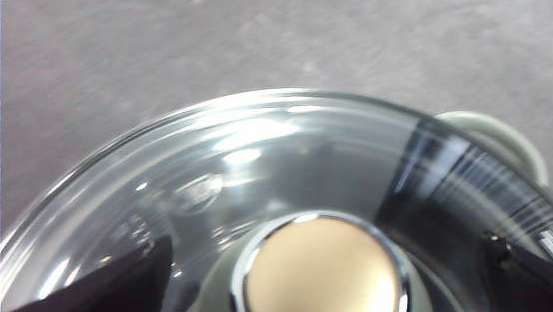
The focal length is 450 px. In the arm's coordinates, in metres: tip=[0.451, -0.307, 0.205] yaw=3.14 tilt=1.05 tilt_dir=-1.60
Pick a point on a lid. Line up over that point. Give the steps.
Lid: at (198, 178)
Where the gripper would land: (326, 248)
Error right in the picture ≈ -0.058 m
Error up in the picture ≈ 0.066 m
Picture right, in the arm's axes = (cos(yaw), sin(yaw)) = (cos(3.14), sin(3.14)) = (-1.000, 0.002)
Picture up, in the arm's axes = (-sin(yaw), cos(yaw)) = (-0.002, -1.000)
Move = error right × picture right + error up × picture up = -0.058 × (-1.000, 0.002) + 0.066 × (-0.002, -1.000) = (0.058, -0.066) m
Goal = tip + move = (0.451, -0.307) + (0.058, -0.066) = (0.509, -0.373) m
Length of the move = √(0.058² + (-0.066)²) = 0.088 m
Lined up before moving (within 0.02 m)? 0.088 ≥ 0.02, so no
